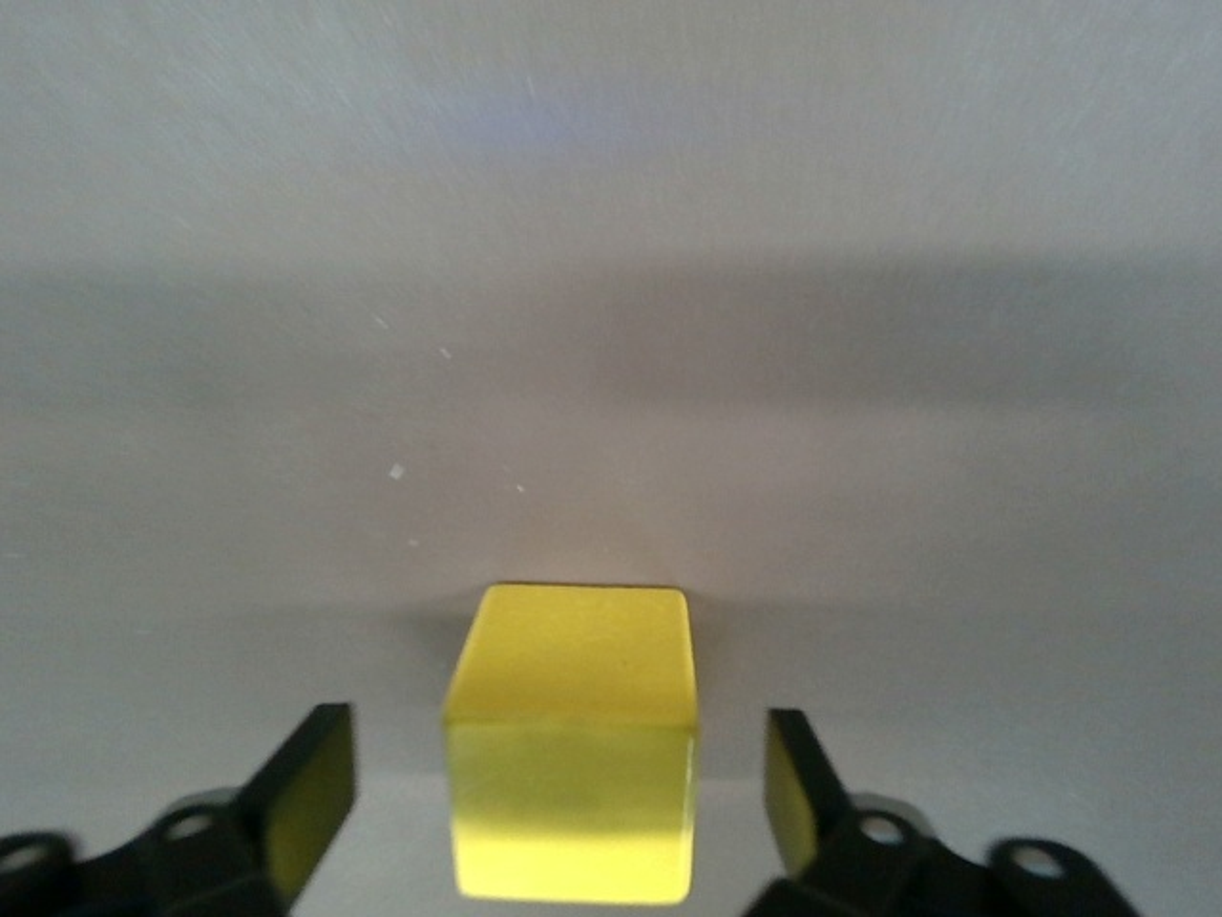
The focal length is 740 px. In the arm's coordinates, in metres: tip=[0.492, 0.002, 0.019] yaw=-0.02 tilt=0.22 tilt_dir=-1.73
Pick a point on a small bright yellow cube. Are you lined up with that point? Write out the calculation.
Small bright yellow cube: at (569, 765)
Where the gripper would land: (567, 730)
Gap right in the image ≈ 0.003 m
Gap up in the image ≈ 0.010 m, ignoring height (the point only appears below the landing spot because of the viewpoint)
Image right, in the arm's axes = (cos(yaw), sin(yaw)) = (cos(-0.02), sin(-0.02)) = (1.000, -0.020)
Image up, in the arm's axes = (-sin(yaw), cos(yaw)) = (0.020, 1.000)
Move = gap right × image right + gap up × image up = 0.003 × (1.000, -0.020) + 0.010 × (0.020, 1.000) = (0.003, 0.010) m
New position = tip + move = (0.492, 0.002) + (0.003, 0.010) = (0.495, 0.012) m
Length of the move = √(0.003² + 0.010²) = 0.010 m
Lined up (within 0.02 m)? 0.010 < 0.02, so yes
